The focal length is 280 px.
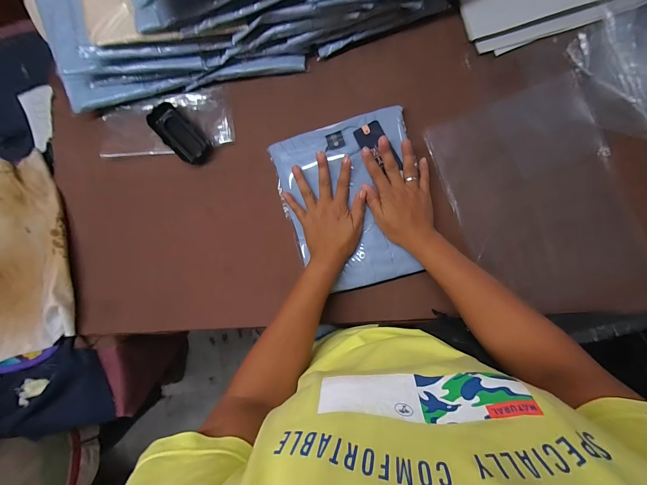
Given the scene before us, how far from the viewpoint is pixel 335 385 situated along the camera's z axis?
8.62 inches

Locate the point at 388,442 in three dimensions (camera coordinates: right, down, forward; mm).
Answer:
(42, 129, 182)

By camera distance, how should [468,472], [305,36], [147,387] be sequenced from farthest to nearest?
[147,387], [305,36], [468,472]

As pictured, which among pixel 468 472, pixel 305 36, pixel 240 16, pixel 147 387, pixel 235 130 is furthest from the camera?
pixel 147 387

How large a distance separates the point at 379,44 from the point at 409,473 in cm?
55.2

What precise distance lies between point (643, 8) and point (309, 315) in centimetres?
64.9

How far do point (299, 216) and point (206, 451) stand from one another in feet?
0.997

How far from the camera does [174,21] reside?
37.6 centimetres

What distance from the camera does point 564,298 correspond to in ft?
1.396

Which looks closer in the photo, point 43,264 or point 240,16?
point 240,16

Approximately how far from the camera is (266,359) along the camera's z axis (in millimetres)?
329

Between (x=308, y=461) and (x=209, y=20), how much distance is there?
0.502 meters

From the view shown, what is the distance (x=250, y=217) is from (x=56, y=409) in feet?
1.756

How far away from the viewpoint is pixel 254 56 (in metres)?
0.460

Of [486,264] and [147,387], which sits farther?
[147,387]

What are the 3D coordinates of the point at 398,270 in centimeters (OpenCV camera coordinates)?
(11.4, 4.3, 43.3)

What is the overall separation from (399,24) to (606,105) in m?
0.332

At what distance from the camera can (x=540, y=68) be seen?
17.01 inches

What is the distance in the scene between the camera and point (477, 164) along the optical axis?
1.466 feet

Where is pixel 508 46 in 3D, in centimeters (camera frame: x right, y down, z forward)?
(29.0, -30.6, 44.2)

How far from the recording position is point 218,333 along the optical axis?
1418 mm

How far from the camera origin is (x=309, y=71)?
0.475 meters
